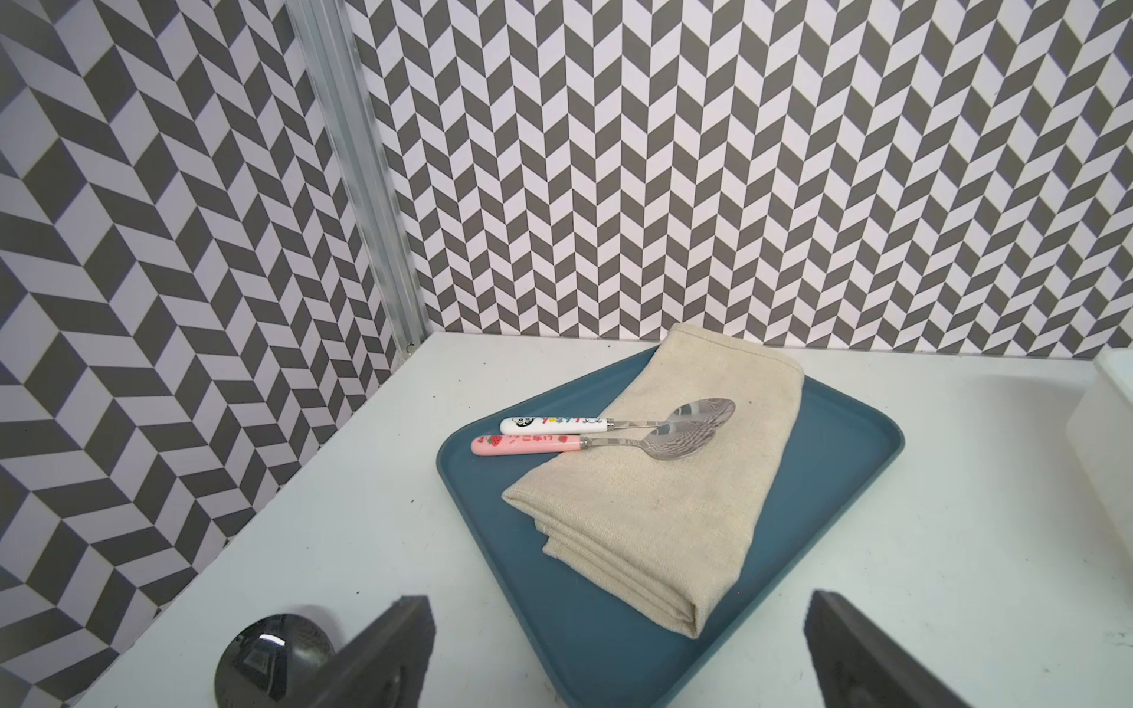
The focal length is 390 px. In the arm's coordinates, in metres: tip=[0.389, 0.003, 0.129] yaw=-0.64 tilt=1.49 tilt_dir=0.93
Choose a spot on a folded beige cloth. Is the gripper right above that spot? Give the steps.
Folded beige cloth: pixel (662, 491)
Spot straight below the gripper: below the image
Gap right in the image ≈ 0.049 m
Gap up in the image ≈ 0.125 m
Image right, in the arm's axes = (cos(yaw), sin(yaw)) = (cos(-0.64), sin(-0.64)) = (0.802, -0.597)
Image up, in the arm's axes = (-sin(yaw), cos(yaw)) = (0.597, 0.802)
Move = gap right × image right + gap up × image up = 0.049 × (0.802, -0.597) + 0.125 × (0.597, 0.802) = (0.114, 0.071) m
Goal = tip + move = (0.389, 0.003) + (0.114, 0.071) = (0.503, 0.074) m
Length of the move = √(0.114² + 0.071²) = 0.134 m
Lined up (within 0.02 m)? 0.134 ≥ 0.02, so no
